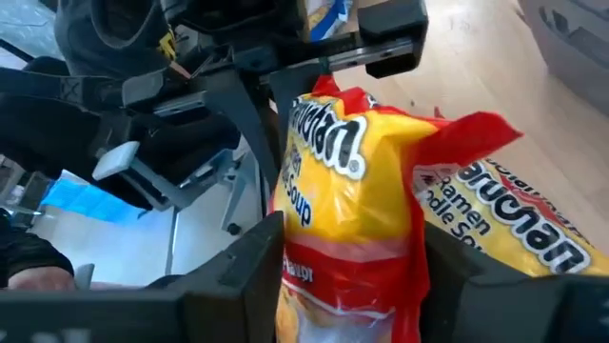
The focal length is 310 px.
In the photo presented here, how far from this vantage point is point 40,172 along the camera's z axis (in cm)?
108.5

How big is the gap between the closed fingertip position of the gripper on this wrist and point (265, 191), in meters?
0.215

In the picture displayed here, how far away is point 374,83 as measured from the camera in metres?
0.274

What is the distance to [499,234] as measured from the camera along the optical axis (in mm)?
136

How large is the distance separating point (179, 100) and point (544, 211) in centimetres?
19.9

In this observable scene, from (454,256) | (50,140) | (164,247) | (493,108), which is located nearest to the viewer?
(454,256)

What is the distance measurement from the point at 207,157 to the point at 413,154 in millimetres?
1185

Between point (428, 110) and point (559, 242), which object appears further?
point (428, 110)

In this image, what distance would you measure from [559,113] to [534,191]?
0.179ft

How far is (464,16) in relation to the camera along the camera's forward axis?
23.8 centimetres

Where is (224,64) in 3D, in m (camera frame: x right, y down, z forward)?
(-0.046, -0.061, 0.173)

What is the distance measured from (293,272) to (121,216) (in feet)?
11.037

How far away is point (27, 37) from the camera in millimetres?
2615

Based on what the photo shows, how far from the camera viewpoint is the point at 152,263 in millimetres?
2141

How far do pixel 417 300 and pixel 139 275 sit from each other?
253.4 cm

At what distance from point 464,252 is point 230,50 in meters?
0.154

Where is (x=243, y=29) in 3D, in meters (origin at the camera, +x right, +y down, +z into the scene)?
(-0.034, -0.079, 0.170)

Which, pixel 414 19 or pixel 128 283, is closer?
pixel 414 19

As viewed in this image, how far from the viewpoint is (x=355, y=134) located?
0.083m

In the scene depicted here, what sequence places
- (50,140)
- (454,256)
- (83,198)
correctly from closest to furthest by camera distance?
(454,256), (50,140), (83,198)

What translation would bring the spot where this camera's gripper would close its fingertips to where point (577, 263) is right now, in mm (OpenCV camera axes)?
(92, 16, 7)

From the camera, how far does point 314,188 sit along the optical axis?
9.0 centimetres

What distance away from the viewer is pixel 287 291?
10.1 centimetres

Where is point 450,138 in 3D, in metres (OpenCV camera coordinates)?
(0.037, -0.009, 0.080)

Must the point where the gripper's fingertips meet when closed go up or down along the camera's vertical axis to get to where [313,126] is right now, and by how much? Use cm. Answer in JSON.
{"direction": "up", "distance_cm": 3.4}

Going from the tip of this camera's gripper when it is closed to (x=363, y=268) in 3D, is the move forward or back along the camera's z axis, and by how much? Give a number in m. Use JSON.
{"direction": "back", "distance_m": 0.029}

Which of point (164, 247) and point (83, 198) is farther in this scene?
point (83, 198)
